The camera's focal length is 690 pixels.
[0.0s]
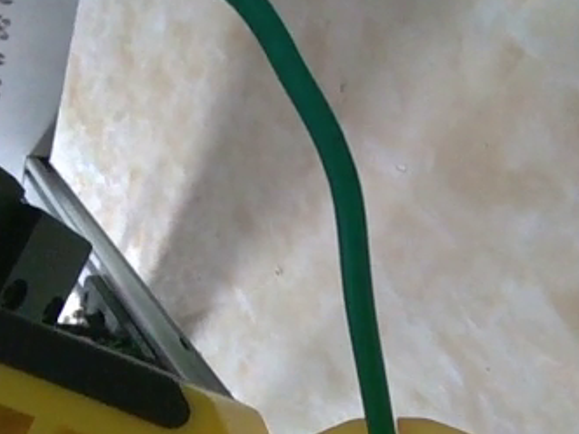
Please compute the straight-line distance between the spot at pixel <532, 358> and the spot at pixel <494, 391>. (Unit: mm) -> 23 millimetres
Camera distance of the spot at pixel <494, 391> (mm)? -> 259 millimetres
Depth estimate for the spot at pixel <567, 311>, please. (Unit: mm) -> 233 millimetres
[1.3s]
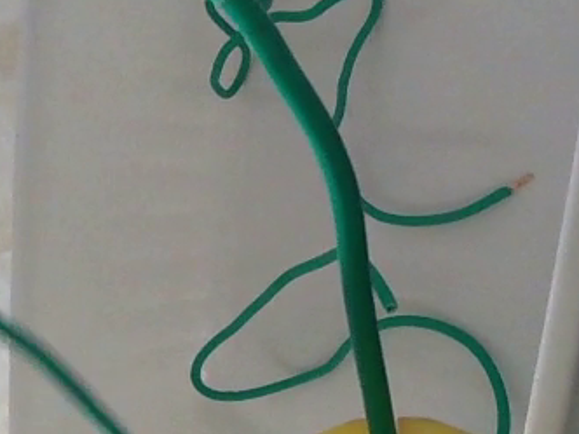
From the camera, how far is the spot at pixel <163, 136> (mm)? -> 222 millimetres
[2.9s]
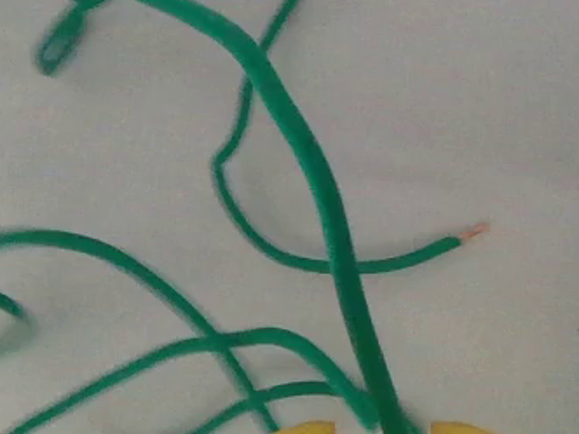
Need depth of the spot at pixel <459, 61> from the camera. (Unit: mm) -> 135 millimetres
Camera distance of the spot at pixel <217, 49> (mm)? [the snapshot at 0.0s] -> 430 millimetres
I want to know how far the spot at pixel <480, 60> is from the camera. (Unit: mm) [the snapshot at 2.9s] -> 133 millimetres
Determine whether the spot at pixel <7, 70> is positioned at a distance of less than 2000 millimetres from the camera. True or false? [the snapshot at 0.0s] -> true
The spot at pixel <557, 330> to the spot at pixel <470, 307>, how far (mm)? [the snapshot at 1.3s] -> 82 millimetres
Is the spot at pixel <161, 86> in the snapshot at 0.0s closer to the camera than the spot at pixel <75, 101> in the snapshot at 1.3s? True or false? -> false
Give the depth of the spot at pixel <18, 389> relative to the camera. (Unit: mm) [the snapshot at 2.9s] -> 189 millimetres
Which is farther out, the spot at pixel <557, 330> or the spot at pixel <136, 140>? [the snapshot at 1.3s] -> the spot at pixel <136, 140>
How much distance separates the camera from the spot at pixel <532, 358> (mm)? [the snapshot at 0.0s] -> 245 millimetres
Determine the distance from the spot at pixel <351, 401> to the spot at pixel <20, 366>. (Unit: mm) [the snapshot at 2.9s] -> 90 millimetres
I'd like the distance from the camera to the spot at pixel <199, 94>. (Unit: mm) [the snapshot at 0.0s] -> 446 millimetres
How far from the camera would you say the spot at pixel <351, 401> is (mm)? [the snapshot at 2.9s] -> 153 millimetres
